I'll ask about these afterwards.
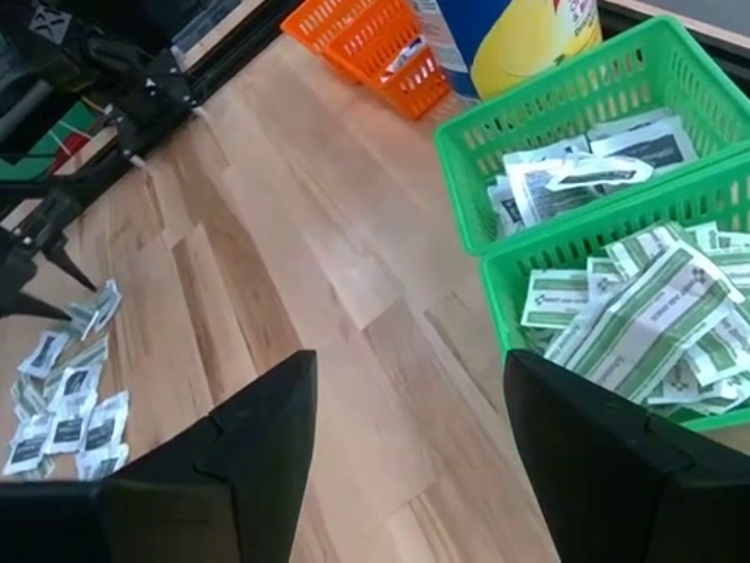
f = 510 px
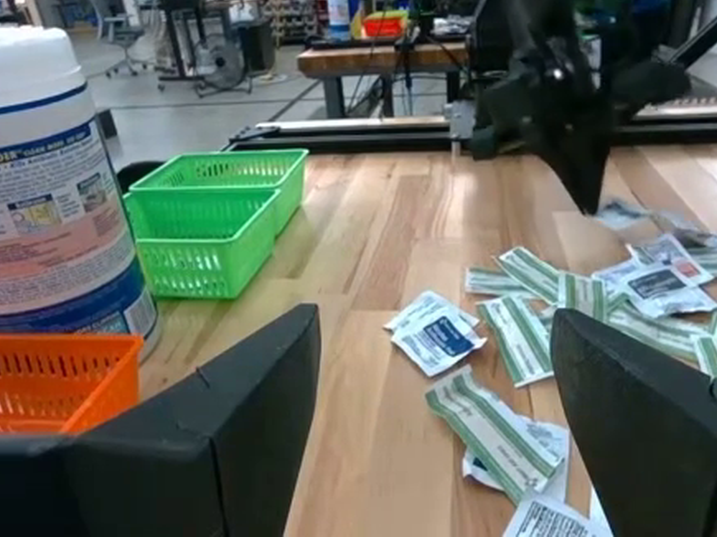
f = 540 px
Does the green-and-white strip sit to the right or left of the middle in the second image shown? right
